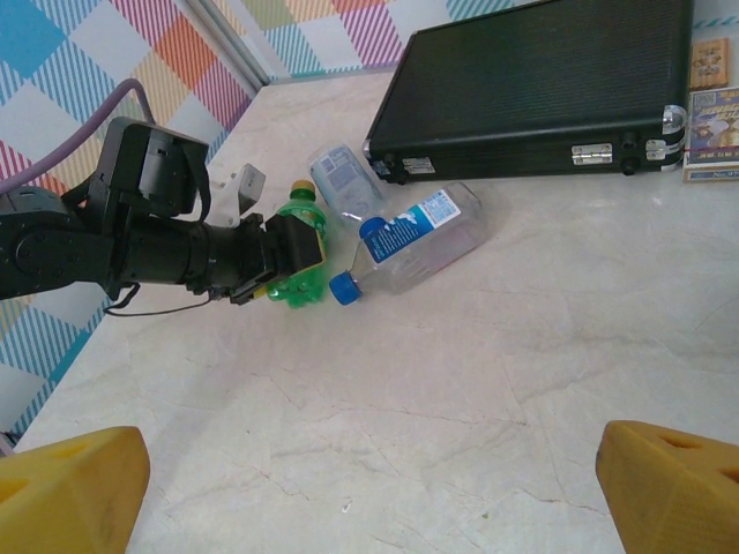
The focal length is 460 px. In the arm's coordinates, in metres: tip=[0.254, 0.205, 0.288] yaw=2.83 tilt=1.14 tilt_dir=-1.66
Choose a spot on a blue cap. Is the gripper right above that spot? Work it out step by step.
Blue cap: at (344, 287)
Going straight down, the gripper lands: below the picture
Error right in the picture ≈ -0.132 m
Error up in the picture ≈ 0.223 m
Picture right, in the arm's axes = (cos(yaw), sin(yaw)) = (cos(2.83), sin(2.83)) = (-0.952, 0.307)
Picture up, in the arm's axes = (-sin(yaw), cos(yaw)) = (-0.307, -0.952)
Move = error right × picture right + error up × picture up = -0.132 × (-0.952, 0.307) + 0.223 × (-0.307, -0.952) = (0.057, -0.253) m
Goal = tip + move = (0.254, 0.205) + (0.057, -0.253) = (0.311, -0.048) m
Length of the move = √(0.057² + (-0.253)²) = 0.259 m
Lined up (within 0.02 m)? 0.259 ≥ 0.02, so no
